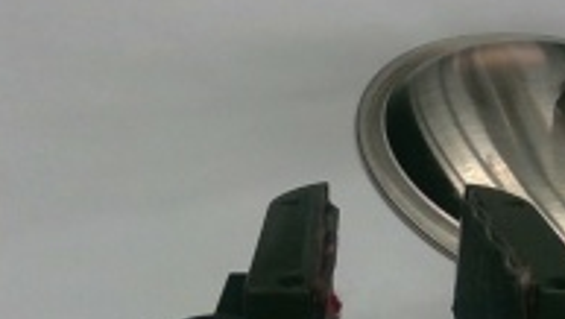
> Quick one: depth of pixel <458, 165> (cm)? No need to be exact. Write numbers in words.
nineteen centimetres
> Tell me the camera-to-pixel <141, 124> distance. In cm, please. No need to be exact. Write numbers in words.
twenty-one centimetres
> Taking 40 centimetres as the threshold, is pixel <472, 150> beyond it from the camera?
no
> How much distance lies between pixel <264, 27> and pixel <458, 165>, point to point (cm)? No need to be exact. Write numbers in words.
eleven centimetres
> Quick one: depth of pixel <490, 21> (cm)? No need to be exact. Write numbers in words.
twenty-eight centimetres
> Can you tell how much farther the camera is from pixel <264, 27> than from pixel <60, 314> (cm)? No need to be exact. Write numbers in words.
eleven centimetres
